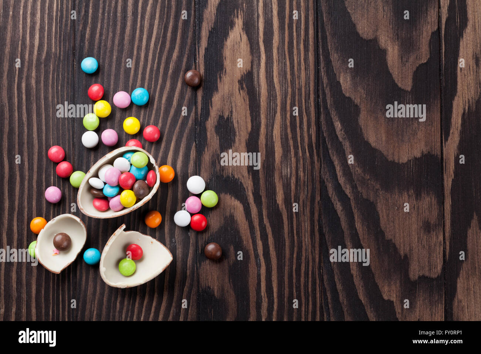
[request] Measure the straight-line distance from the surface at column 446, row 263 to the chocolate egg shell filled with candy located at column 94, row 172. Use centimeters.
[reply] 28.0 centimeters
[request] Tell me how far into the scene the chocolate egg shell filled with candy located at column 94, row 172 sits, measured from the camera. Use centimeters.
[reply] 35.8 centimeters
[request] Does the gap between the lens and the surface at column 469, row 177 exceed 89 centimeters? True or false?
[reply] False
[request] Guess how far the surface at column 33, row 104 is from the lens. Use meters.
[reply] 0.386 meters
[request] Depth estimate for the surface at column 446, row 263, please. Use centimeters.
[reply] 38.0 centimeters
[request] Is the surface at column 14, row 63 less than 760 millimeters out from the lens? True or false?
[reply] True
